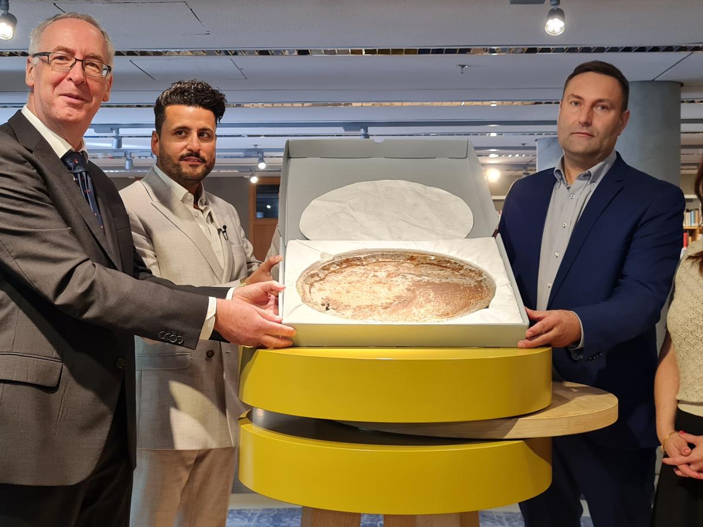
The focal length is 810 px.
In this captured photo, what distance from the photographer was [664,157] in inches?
224

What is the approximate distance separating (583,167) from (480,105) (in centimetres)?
503

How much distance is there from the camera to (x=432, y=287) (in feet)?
4.30

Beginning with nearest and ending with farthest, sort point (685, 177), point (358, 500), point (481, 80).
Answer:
1. point (358, 500)
2. point (481, 80)
3. point (685, 177)

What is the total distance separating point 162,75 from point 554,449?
4.27 meters

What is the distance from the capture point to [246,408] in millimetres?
1952

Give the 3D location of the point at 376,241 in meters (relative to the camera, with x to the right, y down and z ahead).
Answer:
(0.04, -0.04, 1.41)

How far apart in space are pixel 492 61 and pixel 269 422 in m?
4.13

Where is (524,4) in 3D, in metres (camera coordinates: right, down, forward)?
(0.83, -1.24, 3.86)

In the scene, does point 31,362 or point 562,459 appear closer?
point 31,362

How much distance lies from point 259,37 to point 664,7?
2.09 metres

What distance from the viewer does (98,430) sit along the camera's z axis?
59.6 inches

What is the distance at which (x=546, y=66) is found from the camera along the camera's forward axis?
206 inches

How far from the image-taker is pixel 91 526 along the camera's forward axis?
5.37ft

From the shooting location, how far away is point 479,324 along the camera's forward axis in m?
1.22

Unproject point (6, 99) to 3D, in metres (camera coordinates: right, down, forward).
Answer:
(-2.79, -1.33, 6.56)

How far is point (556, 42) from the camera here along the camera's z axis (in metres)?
4.63

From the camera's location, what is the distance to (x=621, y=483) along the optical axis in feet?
5.93

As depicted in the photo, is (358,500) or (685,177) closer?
(358,500)

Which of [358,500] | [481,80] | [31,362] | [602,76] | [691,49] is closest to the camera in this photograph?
[358,500]

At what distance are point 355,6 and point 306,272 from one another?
286 cm

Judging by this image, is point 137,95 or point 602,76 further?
point 137,95

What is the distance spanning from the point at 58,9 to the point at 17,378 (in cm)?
296
